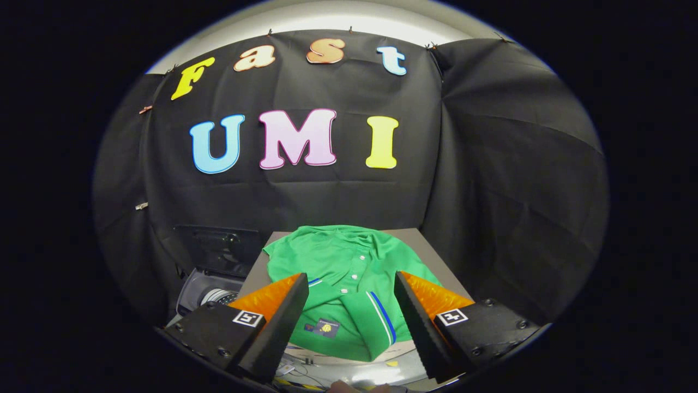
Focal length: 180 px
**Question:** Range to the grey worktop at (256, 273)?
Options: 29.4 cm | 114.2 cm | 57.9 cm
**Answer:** 29.4 cm

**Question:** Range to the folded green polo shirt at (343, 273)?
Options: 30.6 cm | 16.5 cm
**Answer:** 30.6 cm

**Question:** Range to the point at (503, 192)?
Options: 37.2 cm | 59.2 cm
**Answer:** 59.2 cm

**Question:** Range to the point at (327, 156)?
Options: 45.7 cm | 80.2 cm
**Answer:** 80.2 cm

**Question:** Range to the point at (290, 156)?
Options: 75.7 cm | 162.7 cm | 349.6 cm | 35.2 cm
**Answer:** 75.7 cm

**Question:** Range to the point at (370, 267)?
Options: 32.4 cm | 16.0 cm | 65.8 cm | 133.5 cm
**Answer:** 32.4 cm

